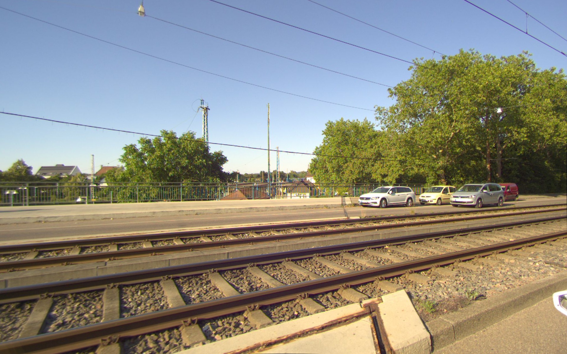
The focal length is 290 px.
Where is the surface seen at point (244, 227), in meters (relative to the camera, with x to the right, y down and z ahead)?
(-1.13, 1.30, 8.07)

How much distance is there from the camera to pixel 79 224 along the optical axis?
401 inches

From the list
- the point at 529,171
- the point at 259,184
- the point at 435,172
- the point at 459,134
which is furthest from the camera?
the point at 529,171

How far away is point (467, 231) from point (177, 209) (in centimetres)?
1253

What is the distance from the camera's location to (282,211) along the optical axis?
14.2 m

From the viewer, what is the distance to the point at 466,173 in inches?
1476

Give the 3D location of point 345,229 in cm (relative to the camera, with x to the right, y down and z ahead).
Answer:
(148, 121, 721)

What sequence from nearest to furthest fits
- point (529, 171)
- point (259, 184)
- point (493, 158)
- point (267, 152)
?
1. point (259, 184)
2. point (493, 158)
3. point (529, 171)
4. point (267, 152)

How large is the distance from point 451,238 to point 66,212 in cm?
1454

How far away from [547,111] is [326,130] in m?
38.6

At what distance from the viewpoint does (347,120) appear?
66907mm

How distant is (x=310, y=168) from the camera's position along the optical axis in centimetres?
7194

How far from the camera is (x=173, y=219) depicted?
11411 millimetres

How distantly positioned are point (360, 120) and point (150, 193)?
5146cm

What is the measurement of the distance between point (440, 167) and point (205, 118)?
29.7 meters

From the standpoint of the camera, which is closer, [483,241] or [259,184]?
[483,241]

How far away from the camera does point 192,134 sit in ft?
83.9

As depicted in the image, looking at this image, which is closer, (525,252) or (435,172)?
(525,252)

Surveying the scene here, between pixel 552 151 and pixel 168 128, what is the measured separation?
75.0m

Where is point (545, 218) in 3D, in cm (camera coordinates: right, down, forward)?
(965, 141, 1080)

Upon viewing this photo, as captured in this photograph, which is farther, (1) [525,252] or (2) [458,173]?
(2) [458,173]

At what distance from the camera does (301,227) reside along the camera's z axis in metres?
8.60

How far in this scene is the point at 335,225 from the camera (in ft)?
25.8
